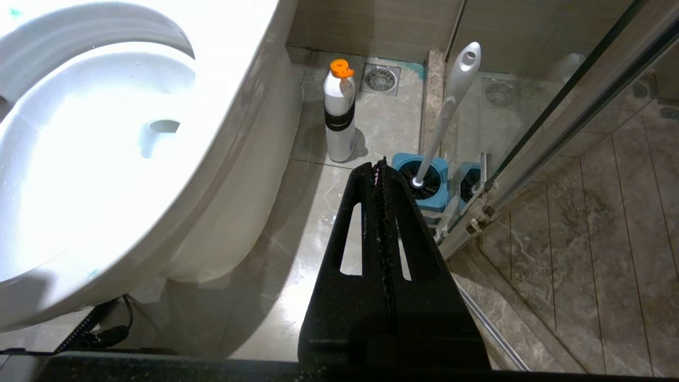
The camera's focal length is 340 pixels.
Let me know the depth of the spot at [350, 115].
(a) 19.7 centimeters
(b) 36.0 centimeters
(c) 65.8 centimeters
c
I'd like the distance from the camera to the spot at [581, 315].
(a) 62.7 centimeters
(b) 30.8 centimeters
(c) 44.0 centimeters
a
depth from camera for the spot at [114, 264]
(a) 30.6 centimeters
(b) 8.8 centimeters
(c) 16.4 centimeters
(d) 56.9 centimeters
a
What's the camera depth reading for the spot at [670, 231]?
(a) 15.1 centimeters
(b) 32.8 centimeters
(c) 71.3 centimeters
c
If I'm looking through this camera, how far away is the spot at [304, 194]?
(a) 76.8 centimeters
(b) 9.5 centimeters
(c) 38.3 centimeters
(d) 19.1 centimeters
a
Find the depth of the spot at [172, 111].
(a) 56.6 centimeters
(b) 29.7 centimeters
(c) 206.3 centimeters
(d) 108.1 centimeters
a
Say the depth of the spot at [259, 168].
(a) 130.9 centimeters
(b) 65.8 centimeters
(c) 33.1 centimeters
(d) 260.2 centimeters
b
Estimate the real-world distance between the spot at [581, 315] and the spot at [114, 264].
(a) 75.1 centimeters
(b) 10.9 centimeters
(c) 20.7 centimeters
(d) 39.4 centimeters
a
